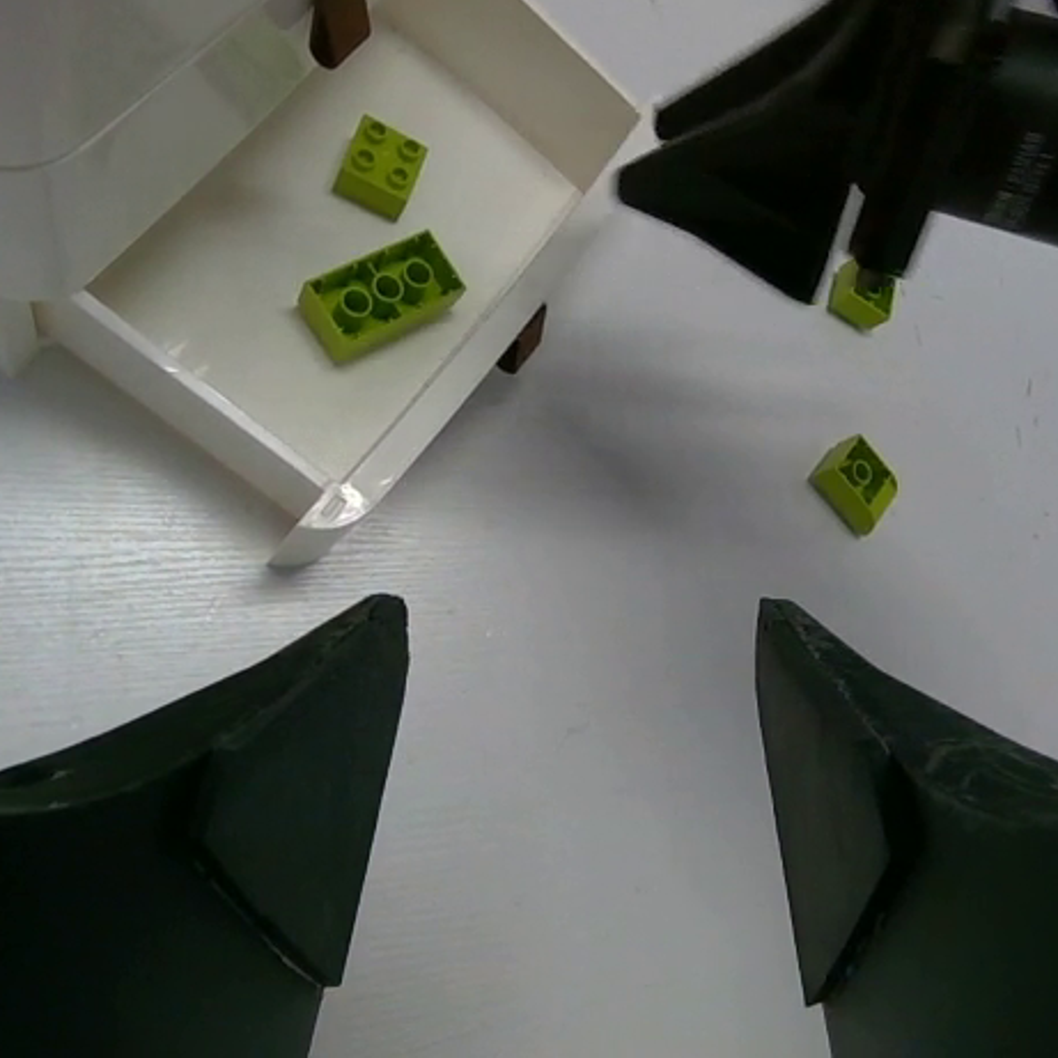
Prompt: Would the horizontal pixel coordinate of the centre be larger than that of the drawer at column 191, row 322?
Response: yes

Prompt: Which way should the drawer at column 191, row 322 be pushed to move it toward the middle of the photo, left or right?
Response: right

